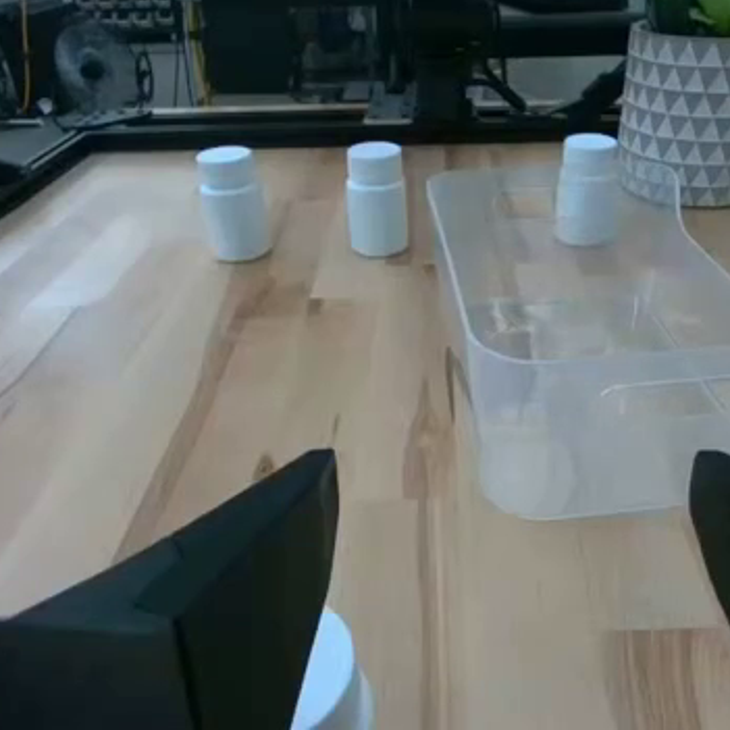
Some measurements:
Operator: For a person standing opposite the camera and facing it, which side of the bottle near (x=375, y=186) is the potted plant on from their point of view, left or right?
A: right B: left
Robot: B: left
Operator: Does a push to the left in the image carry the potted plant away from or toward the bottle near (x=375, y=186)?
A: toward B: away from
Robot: A: toward
